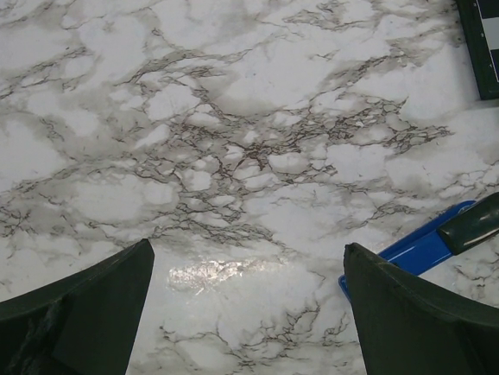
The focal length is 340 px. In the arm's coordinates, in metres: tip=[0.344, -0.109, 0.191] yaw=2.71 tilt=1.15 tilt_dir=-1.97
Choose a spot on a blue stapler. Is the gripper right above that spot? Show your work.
Blue stapler: pixel (469, 223)
Spot straight below the gripper: (267, 278)
Gap right in the picture ≈ 0.158 m
Gap up in the picture ≈ 0.035 m
Picture right, in the arm's axes = (cos(yaw), sin(yaw)) = (cos(2.71), sin(2.71)) = (-0.908, 0.418)
Picture up, in the arm's axes = (-sin(yaw), cos(yaw)) = (-0.418, -0.908)
Move = gap right × picture right + gap up × picture up = 0.158 × (-0.908, 0.418) + 0.035 × (-0.418, -0.908) = (-0.158, 0.034) m
Target = tip + move = (0.344, -0.109) + (-0.158, 0.034) = (0.186, -0.075) m
Distance to move = √((-0.158)² + 0.034²) = 0.162 m
Lined up (within 0.02 m)? 0.162 ≥ 0.02, so no
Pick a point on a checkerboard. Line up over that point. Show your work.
Checkerboard: pixel (497, 22)
Spot straight below the gripper: (267, 278)
Gap right in the picture ≈ 0.234 m
Gap up in the picture ≈ 0.245 m
Picture right, in the arm's axes = (cos(yaw), sin(yaw)) = (cos(2.71), sin(2.71)) = (-0.908, 0.418)
Picture up, in the arm's axes = (-sin(yaw), cos(yaw)) = (-0.418, -0.908)
Move = gap right × picture right + gap up × picture up = 0.234 × (-0.908, 0.418) + 0.245 × (-0.418, -0.908) = (-0.315, -0.125) m
Target = tip + move = (0.344, -0.109) + (-0.315, -0.125) = (0.029, -0.234) m
Distance to move = √((-0.315)² + (-0.125)²) = 0.339 m
Lined up already (within 0.02 m)? 0.339 ≥ 0.02, so no
